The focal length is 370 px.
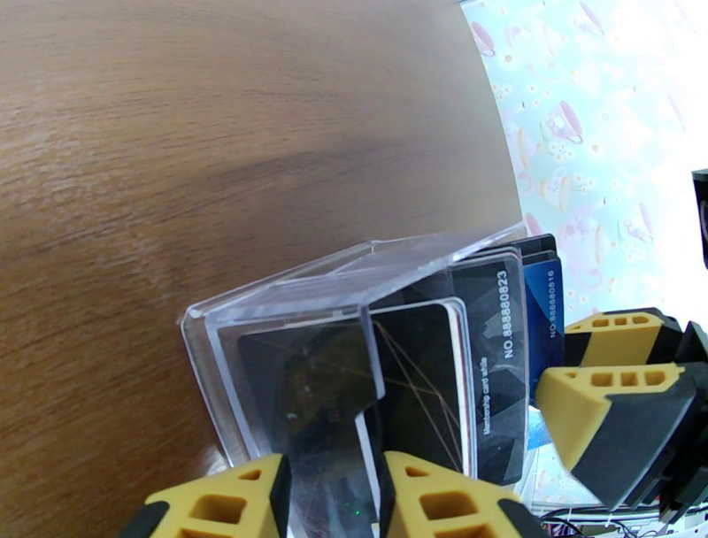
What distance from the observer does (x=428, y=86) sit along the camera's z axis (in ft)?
0.76

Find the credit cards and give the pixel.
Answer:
(496, 354)

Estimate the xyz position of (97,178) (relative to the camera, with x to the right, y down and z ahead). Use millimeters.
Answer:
(-58, -24, 73)

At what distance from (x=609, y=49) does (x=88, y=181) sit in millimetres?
616

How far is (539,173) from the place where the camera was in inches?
19.02

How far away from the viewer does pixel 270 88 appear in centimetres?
11.8

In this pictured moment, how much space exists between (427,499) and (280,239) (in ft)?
0.29

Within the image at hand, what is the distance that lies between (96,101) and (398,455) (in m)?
0.12

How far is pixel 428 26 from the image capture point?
0.861ft

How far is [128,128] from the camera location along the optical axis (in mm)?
79

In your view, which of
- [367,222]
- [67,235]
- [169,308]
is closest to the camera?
[67,235]

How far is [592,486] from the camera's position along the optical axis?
0.329 ft

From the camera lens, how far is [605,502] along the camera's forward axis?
0.10 metres

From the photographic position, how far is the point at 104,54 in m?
0.07

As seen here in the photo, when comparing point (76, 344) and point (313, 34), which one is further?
point (313, 34)

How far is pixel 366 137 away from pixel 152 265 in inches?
4.52

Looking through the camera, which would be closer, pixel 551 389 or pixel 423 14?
pixel 551 389

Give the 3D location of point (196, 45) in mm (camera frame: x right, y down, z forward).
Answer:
(-45, -74, 94)
